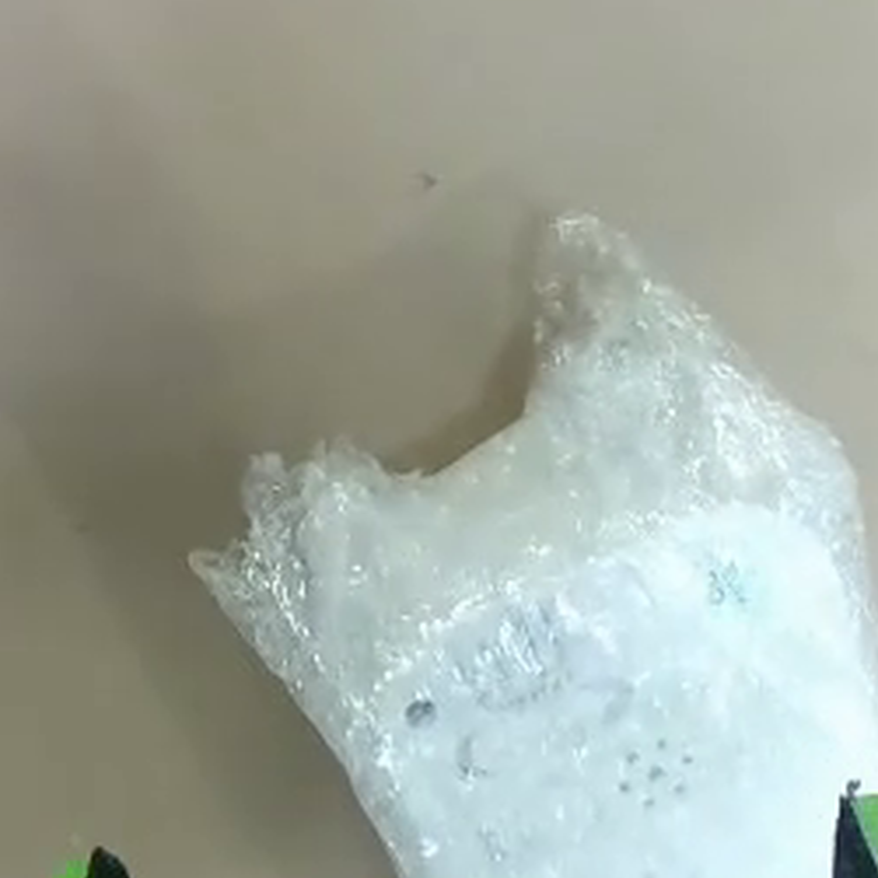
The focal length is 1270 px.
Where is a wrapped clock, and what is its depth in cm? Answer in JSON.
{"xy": [606, 729], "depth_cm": 17.2}
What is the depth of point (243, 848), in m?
0.232
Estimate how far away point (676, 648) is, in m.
0.169
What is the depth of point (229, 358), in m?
0.203
